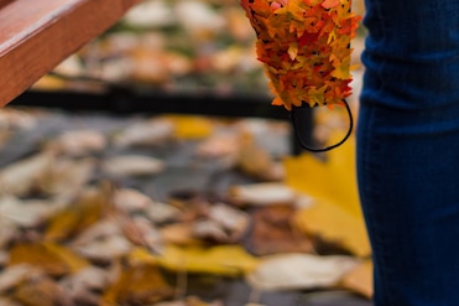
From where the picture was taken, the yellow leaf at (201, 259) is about 160 cm away.
